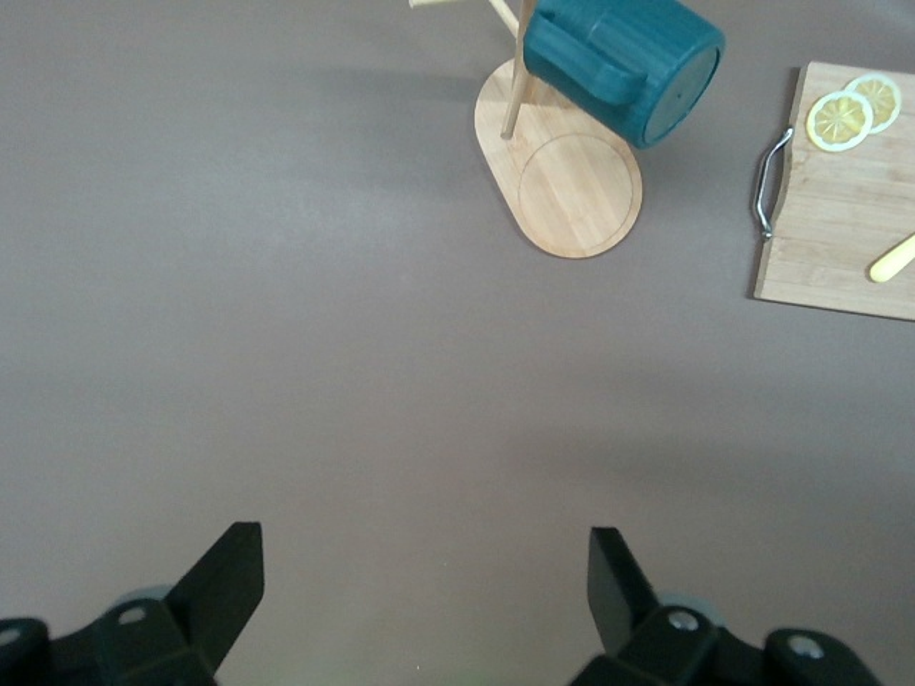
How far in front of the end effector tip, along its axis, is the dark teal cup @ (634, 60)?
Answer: 16.2 centimetres
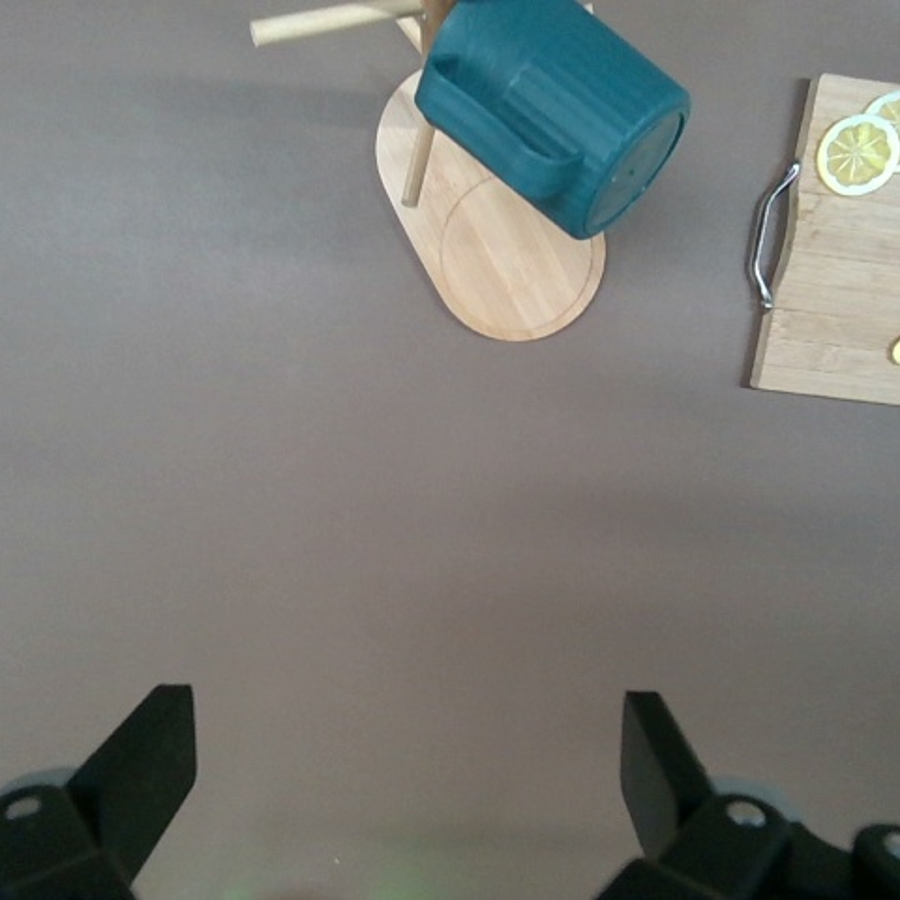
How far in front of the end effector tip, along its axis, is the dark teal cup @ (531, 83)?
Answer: 14.6 centimetres
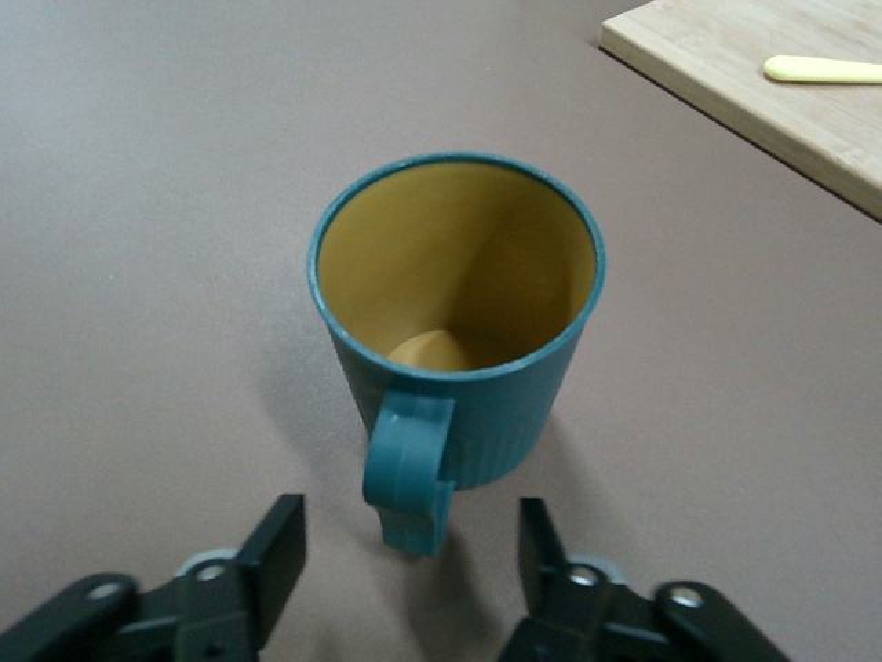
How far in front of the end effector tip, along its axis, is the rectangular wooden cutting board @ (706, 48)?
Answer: 21.2 centimetres
